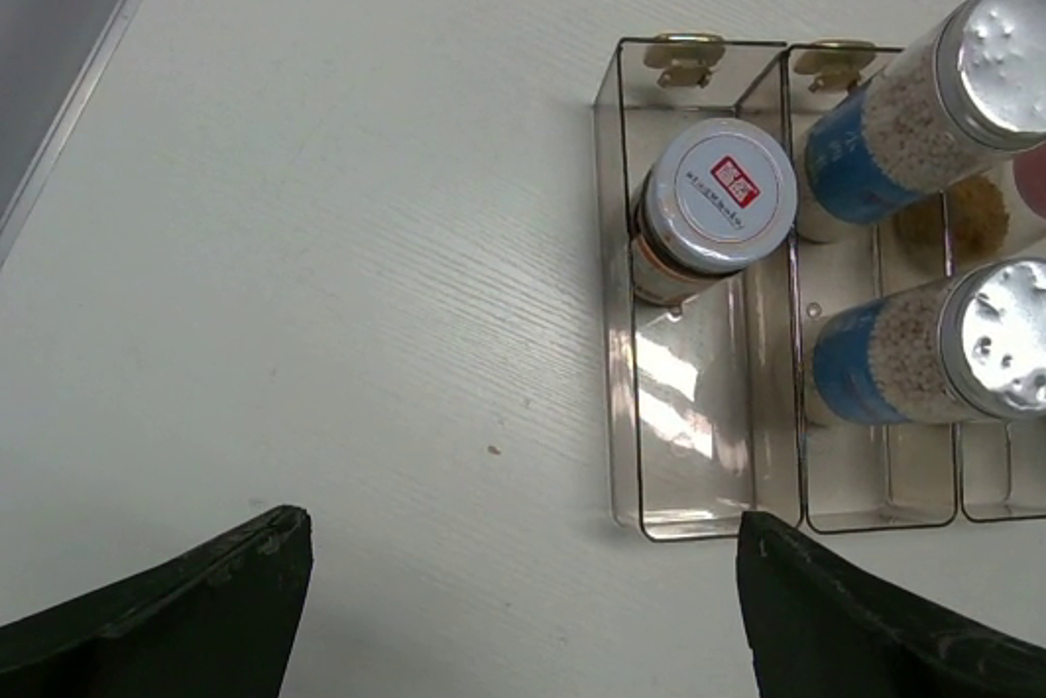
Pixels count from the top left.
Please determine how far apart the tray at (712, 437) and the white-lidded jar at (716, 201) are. 139 mm.
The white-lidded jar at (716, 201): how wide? 73 mm.
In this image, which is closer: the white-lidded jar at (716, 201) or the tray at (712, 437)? The white-lidded jar.
